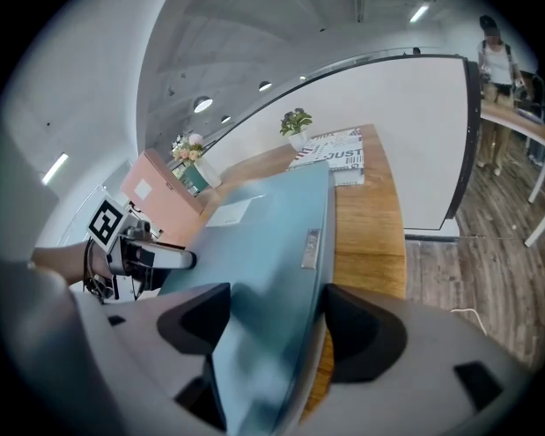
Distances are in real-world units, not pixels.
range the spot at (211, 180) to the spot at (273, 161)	0.358 m
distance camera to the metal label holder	0.093 m
